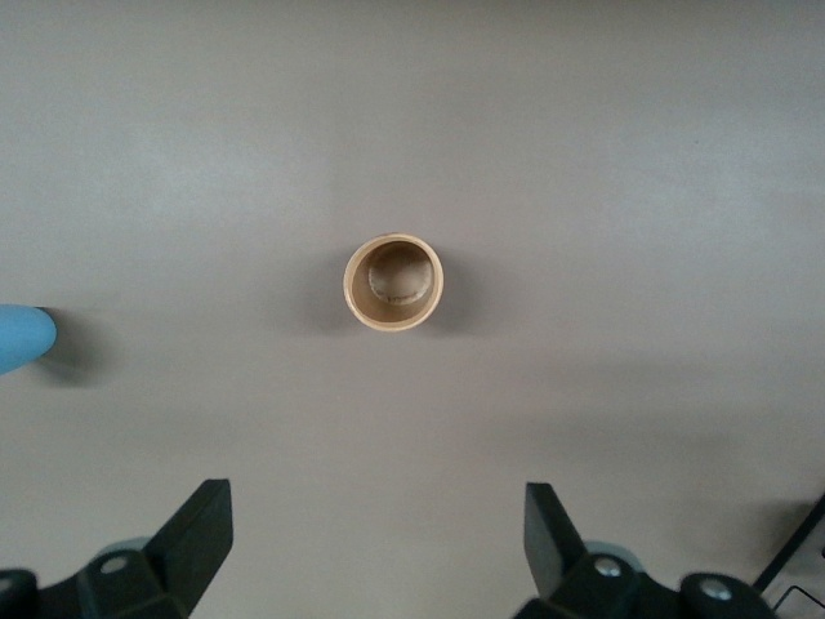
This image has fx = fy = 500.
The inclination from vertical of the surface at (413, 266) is 86 deg.
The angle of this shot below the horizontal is 82 deg.
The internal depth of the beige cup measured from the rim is 11.6cm.
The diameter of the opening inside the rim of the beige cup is 7.2cm.
